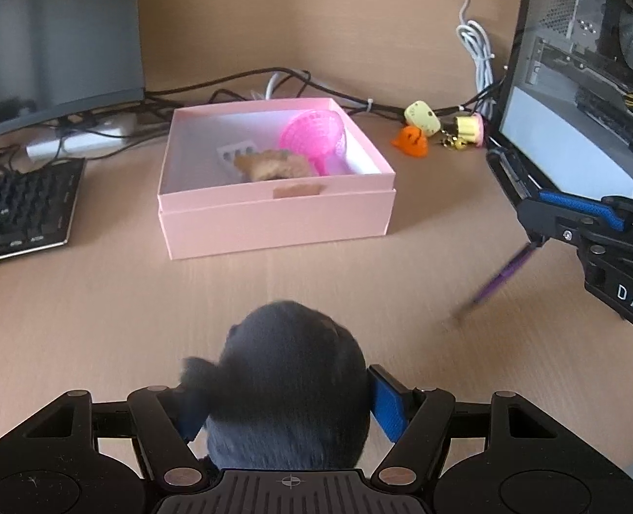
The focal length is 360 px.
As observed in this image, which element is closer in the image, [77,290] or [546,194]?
[546,194]

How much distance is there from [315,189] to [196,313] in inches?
5.29

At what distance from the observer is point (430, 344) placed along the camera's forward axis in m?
0.259

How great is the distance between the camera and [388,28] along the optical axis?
0.465m

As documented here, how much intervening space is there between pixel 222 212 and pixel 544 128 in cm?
43.4

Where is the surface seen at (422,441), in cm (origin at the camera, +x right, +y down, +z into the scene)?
(2.4, 4.1, 7.1)

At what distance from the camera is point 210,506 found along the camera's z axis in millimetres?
49

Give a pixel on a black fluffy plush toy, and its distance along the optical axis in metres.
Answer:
(294,390), 0.104 metres

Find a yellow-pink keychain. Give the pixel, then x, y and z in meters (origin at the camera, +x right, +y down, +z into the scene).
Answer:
(469, 130), at (0.240, -0.199, 0.510)

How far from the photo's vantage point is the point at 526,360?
252mm

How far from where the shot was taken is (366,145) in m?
0.348

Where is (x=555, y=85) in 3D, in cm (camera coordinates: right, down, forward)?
(39.5, -28.7, 45.3)

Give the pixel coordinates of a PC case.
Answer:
(595, 74)

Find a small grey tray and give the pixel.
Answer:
(237, 152)

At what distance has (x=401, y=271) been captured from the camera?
1.025ft

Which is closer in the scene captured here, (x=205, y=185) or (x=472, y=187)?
(x=205, y=185)

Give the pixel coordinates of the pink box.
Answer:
(276, 225)

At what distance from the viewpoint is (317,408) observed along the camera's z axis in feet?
0.334

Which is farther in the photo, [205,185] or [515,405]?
[205,185]

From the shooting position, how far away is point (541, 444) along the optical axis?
61 mm

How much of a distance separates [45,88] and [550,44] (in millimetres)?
704

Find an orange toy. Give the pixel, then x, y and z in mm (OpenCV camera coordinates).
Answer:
(410,141), at (130, -159, 472)

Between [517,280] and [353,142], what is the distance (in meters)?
0.222
